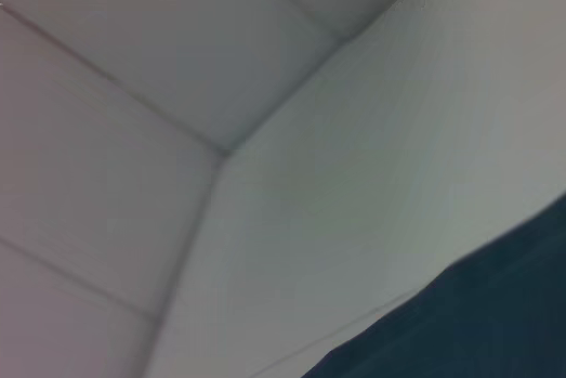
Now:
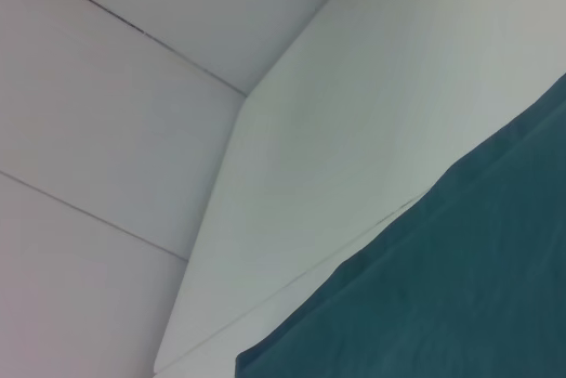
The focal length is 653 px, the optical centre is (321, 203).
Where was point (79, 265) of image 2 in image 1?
[48, 327]
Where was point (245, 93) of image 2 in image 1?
[226, 151]
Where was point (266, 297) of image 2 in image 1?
[247, 377]
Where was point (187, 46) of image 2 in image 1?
[172, 102]
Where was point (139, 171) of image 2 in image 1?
[115, 228]
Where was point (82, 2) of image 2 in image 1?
[68, 55]
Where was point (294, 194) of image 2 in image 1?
[279, 267]
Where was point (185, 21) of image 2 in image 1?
[171, 78]
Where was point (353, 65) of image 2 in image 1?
[343, 139]
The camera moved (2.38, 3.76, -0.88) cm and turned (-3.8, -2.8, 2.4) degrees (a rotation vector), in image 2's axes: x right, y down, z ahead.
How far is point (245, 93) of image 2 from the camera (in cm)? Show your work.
Same point in image 1: (226, 151)
Lens distortion: small
Without the rotation = (226, 151) rotated by (3.8, 2.8, -2.4) degrees = (255, 111)
Disparity in y = 111 - 93 = 18 px
Pixels from centre = 111 - 203 = -92 px
Depth = (focal length × move down - pixels from centre × move ahead) / disparity = (653 × 3.76 - (-92) × (-0.88)) / 18 = (2455.28 - 80.96) / 18 = 2374.32 / 18 = 131.9 cm
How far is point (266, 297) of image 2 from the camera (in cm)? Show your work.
Same point in image 1: (247, 377)
Lens distortion: small
Without the rotation = (247, 377) rotated by (3.8, 2.8, -2.4) degrees = (286, 333)
Disparity in y = 333 - 297 = 36 px
Pixels from centre = 333 - 203 = 130 px
Depth = (focal length × move down - pixels from centre × move ahead) / disparity = (653 × 3.76 - 130 × (-0.88)) / 36 = (2455.28 - (-114.4)) / 36 = 2569.68 / 36 = 71.4 cm
